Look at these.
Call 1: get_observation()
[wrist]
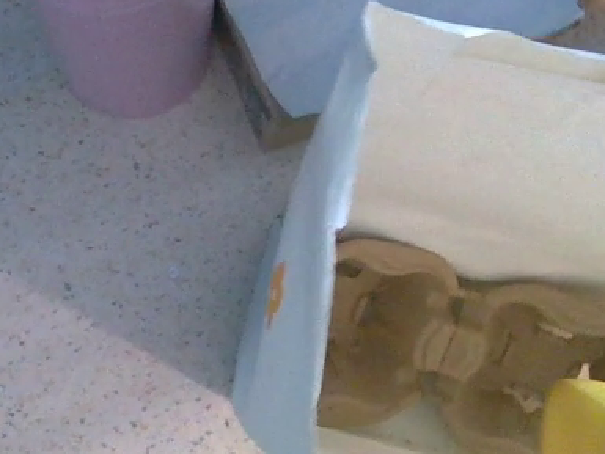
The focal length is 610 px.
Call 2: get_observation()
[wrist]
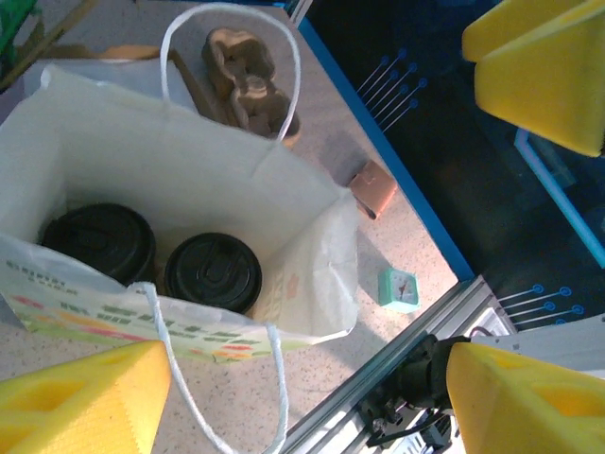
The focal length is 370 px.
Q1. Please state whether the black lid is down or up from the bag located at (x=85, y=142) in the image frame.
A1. Down

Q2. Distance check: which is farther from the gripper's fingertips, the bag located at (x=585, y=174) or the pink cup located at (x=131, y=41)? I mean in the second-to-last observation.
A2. The pink cup

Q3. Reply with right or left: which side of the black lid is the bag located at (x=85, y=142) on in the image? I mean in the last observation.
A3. Left

